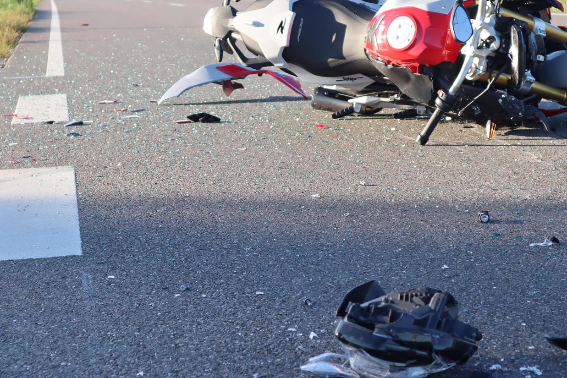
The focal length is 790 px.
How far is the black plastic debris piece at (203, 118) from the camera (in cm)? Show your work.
Opposite edges: (186, 117), (220, 118)
Actual size ≈ 25.2 cm
Size in the image = √((220 - 186)² + (118 - 117)²) = 34 px
Distance from the camera = focal length · actual size / size in the image = 790 · 25.2 / 34 = 585.5 cm
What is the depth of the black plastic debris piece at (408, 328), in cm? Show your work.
Opposite edges: (337, 315), (479, 331)
Actual size ≈ 38.1 cm
Size in the image = √((479 - 337)² + (331 - 315)²) = 143 px
Distance from the camera = focal length · actual size / size in the image = 790 · 38.1 / 143 = 210.5 cm
